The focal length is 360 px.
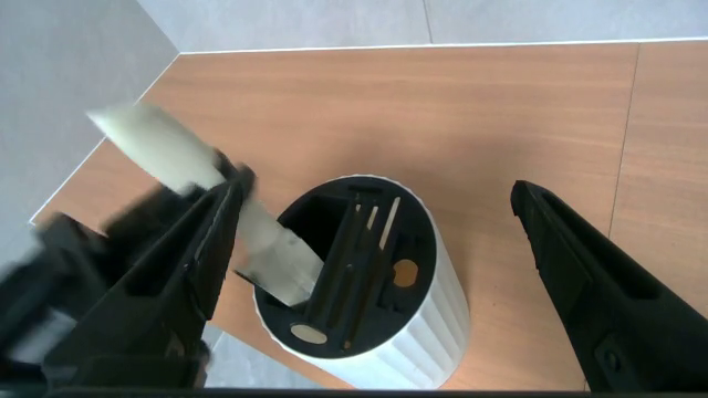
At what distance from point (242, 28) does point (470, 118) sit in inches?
24.28

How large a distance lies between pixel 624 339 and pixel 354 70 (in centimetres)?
75.9

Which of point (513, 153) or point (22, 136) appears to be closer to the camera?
point (513, 153)

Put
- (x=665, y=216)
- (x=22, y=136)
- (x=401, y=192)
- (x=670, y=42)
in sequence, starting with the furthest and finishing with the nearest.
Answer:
(x=22, y=136)
(x=670, y=42)
(x=665, y=216)
(x=401, y=192)

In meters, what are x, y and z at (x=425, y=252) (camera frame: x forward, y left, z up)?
(0.257, -0.053, -0.039)

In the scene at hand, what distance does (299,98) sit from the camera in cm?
77.9

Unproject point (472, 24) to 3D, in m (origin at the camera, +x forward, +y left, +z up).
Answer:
(0.621, -0.211, 0.299)

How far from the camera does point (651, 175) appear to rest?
0.433m

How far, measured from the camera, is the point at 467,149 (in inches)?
21.47

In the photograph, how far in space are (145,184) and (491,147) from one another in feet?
2.333

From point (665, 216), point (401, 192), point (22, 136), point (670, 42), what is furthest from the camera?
point (22, 136)

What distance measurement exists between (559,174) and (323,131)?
1.324ft

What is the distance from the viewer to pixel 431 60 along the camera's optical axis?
69.5 centimetres

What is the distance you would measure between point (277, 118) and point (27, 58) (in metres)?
0.591

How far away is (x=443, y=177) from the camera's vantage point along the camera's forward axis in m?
0.531

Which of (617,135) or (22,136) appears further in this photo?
(22,136)

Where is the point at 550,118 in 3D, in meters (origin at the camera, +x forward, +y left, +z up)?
(0.525, -0.292, 0.115)

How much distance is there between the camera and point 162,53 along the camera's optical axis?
1.038 meters

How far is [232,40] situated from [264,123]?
12.70 inches

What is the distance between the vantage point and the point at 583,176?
1.510 ft

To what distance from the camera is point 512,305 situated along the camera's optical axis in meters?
0.402

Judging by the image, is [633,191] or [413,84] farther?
[413,84]

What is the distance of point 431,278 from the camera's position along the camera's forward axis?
0.245 meters
